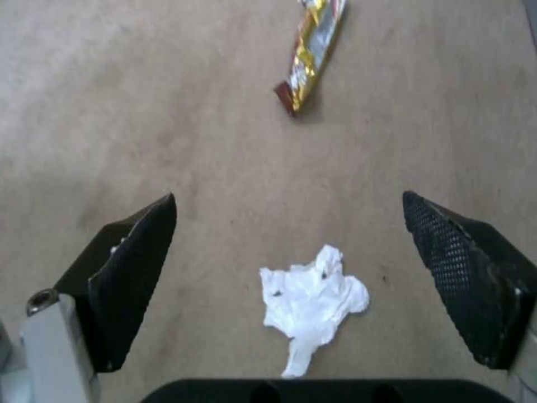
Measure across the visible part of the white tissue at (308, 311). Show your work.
Real size ≈ 9.9 cm
Edges: (268, 326), (368, 291)
Size in pixels = √((368 - 268)² + (326 - 291)²) = 106 px
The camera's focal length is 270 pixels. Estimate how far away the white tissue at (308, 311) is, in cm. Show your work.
Distance from the camera = focal length · real size / size in pixels = 270 · 9.9 / 106 = 25.2 cm
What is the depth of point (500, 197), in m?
0.292
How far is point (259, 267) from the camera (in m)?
0.289
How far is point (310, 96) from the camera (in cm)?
36.7
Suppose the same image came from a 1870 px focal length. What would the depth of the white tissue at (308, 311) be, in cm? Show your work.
Distance from the camera = focal length · real size / size in pixels = 1870 · 9.9 / 106 = 174.7 cm
